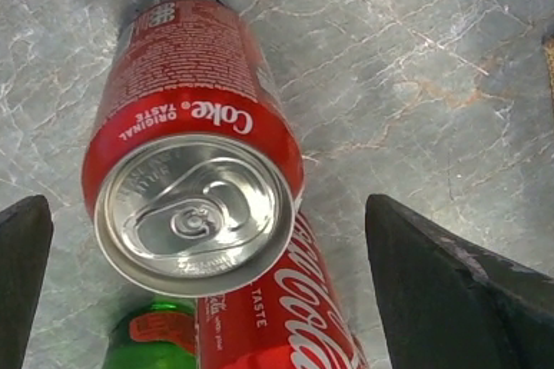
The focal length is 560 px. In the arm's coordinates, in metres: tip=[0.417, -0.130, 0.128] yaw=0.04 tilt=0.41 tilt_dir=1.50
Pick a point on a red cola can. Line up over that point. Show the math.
Red cola can: at (193, 173)
Where the gripper would land: (204, 201)
Offset right in the picture ~ -0.003 m
Offset up in the picture ~ 0.009 m
Picture right, in the arm's axes = (cos(yaw), sin(yaw)) = (cos(0.04), sin(0.04)) = (0.999, 0.040)
Picture up, in the arm's axes = (-sin(yaw), cos(yaw)) = (-0.040, 0.999)
Move = offset right * picture right + offset up * picture up = -0.003 * (0.999, 0.040) + 0.009 * (-0.040, 0.999) = (-0.003, 0.009) m
Target = tip + move = (0.417, -0.130) + (-0.003, 0.009) = (0.414, -0.121) m
Distance to move = sqrt((-0.003)**2 + 0.009**2) = 0.009 m
Lined up before moving (within 0.02 m)? 0.009 < 0.02, so yes
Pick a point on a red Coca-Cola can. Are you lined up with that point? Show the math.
Red Coca-Cola can: at (279, 359)
Where the gripper would land: (204, 201)
Offset right in the picture ~ 0.026 m
Offset up in the picture ~ -0.077 m
Picture right, in the arm's axes = (cos(yaw), sin(yaw)) = (cos(0.04), sin(0.04)) = (0.999, 0.040)
Picture up, in the arm's axes = (-sin(yaw), cos(yaw)) = (-0.040, 0.999)
Move = offset right * picture right + offset up * picture up = 0.026 * (0.999, 0.040) + (-0.077) * (-0.040, 0.999) = (0.029, -0.076) m
Target = tip + move = (0.417, -0.130) + (0.029, -0.076) = (0.446, -0.206) m
Distance to move = sqrt(0.029**2 + (-0.076)**2) = 0.081 m
Lined up (within 0.02 m)? 0.081 >= 0.02, so no
